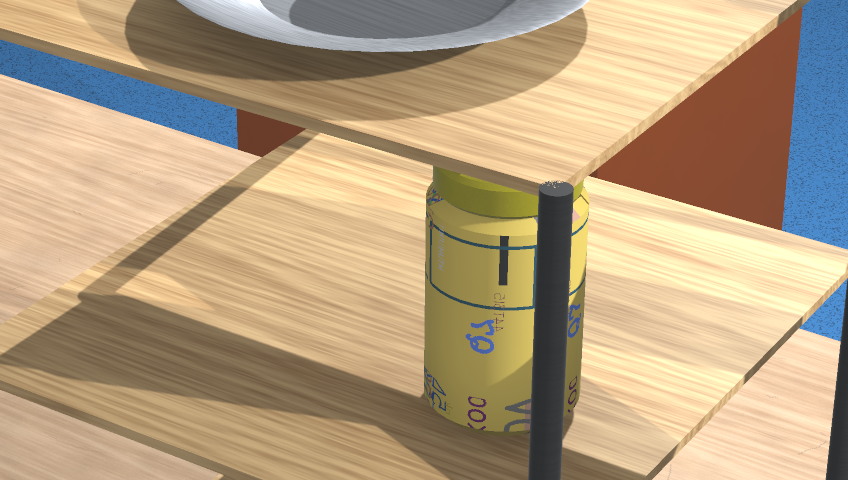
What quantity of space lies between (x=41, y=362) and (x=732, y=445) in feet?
1.401

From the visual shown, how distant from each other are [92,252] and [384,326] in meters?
0.456

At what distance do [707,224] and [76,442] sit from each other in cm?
37.3

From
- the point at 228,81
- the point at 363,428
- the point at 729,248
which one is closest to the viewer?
the point at 228,81

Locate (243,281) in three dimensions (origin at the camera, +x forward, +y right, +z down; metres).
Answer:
(1.092, -0.083, 0.019)

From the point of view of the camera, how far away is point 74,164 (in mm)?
1577

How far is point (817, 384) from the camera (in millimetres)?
1344

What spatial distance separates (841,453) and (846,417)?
0.069 feet

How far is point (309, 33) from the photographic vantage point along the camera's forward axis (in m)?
0.898

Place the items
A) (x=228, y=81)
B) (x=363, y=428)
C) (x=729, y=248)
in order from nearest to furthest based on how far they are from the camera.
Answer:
(x=228, y=81) → (x=363, y=428) → (x=729, y=248)

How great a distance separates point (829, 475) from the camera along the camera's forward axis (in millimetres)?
1177

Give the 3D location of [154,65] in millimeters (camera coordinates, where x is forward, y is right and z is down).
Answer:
(897, -102, -66)

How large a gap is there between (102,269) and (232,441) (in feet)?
0.524

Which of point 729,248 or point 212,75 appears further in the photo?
point 729,248

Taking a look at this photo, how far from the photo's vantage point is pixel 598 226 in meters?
1.142

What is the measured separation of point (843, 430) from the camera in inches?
45.72

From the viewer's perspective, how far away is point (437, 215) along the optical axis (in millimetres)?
943

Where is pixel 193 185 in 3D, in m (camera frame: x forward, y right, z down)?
(1.552, -0.151, -0.036)

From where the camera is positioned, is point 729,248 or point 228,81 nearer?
point 228,81

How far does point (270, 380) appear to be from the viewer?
1017 millimetres

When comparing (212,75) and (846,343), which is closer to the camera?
(212,75)

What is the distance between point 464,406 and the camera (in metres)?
0.972

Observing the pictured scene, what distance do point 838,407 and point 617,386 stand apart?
0.186m
